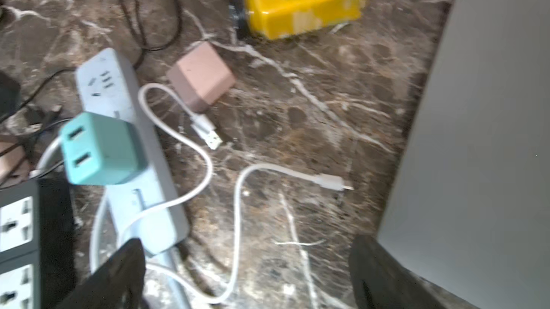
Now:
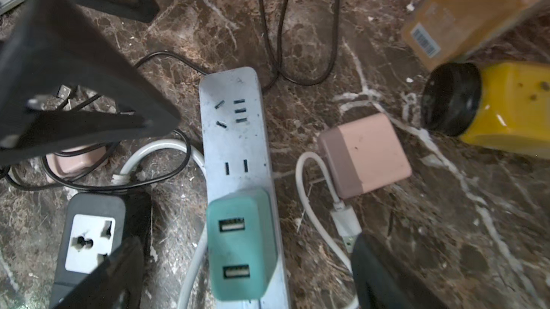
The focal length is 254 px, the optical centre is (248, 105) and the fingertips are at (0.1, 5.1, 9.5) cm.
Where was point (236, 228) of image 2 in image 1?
[79, 133]
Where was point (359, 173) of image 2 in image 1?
[194, 85]
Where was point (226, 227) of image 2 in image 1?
[74, 137]
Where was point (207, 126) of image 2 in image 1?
[86, 100]
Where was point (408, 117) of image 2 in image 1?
[236, 41]
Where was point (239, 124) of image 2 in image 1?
[108, 88]
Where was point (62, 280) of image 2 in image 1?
out of view
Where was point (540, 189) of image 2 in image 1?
[326, 50]
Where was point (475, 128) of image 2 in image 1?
[253, 23]
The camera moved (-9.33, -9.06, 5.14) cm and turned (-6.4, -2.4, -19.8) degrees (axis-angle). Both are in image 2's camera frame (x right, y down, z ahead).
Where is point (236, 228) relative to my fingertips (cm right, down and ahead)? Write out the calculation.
Same point in image 1: (79, 133)
Lens distortion: small
Corrected for the turn = (79, 133) rotated by (6.4, 2.4, 19.8) degrees = (98, 49)
Disparity in y = 49 - 228 = -179 px
Pixels from centre = 49 - 105 = -56 px
Depth = (focal length * move down - pixels from centre * move ahead) / disparity = (254 * (-9.06) - (-56) * 5.14) / (-179) = (-2301.24 - (-287.84)) / (-179) = -2013.4 / (-179) = 11.2 cm
Right of the camera ~ -0.6 cm
Down from the camera ~ 5.1 cm
Offset = (right, down, depth) - fingertips = (-0.6, 5.1, 11.2) - (0.1, 5.1, 9.5) = (-0.7, 0.0, 1.7) cm
Would the fingertips close on that exact spot? maybe
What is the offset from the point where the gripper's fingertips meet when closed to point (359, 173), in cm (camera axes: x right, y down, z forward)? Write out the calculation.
Same point in image 1: (194, 85)
Lens distortion: small
Corrected for the turn = (194, 85) rotated by (6.4, 2.4, 19.8) degrees = (219, 41)
Disparity in x = 219 - 359 = -140 px
Pixels from centre = 219 - 248 = -29 px
Depth = (focal length * move right - pixels from centre * move ahead) / disparity = (254 * (-9.33) - (-29) * 5.14) / (-140) = (-2369.82 - (-149.06)) / (-140) = -2220.76 / (-140) = 15.9 cm
Right of the camera ~ 6.9 cm
Down from the camera ~ 4.0 cm
Offset = (right, down, depth) - fingertips = (6.9, 4.0, 15.9) - (0.1, 5.1, 9.5) = (6.8, -1.1, 6.4) cm
Would the fingertips close on that exact spot? no
